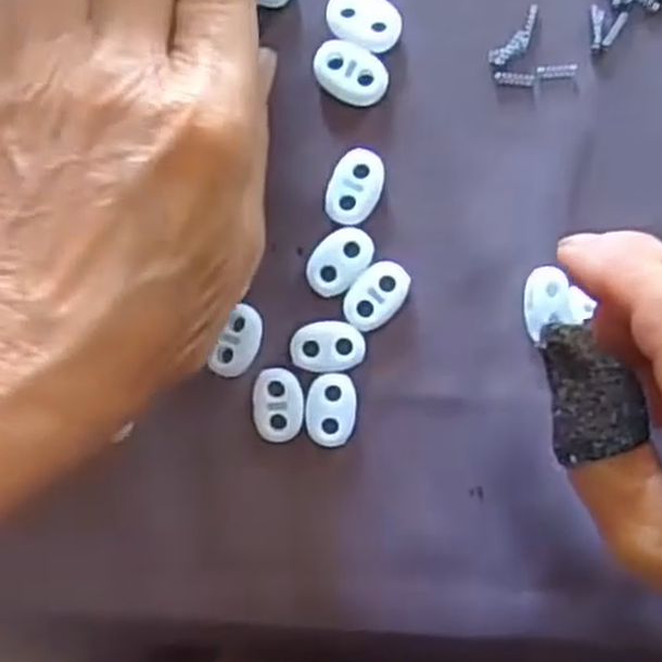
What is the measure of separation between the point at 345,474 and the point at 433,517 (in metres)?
0.031

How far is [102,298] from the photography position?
0.208m

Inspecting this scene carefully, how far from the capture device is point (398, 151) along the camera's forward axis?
26.9cm

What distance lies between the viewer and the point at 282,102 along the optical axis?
0.273 meters

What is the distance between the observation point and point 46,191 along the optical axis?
210mm

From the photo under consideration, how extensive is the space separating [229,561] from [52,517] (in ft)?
0.182

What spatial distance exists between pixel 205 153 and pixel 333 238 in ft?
0.217

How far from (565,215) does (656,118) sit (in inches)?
1.57

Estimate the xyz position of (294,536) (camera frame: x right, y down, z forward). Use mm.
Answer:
(-11, 67, 272)

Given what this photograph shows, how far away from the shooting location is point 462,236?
10.48 inches

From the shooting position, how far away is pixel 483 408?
263mm

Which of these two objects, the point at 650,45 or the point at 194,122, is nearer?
the point at 194,122

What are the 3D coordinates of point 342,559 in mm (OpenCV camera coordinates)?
(4, 75, 271)

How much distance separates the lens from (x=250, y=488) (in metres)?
0.272

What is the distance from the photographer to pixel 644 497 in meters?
0.186

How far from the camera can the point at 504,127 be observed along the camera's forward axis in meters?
0.267

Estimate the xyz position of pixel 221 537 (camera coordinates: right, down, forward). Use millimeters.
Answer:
(-34, 67, 272)

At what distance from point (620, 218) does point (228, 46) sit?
0.124 metres

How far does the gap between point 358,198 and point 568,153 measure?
0.214 feet
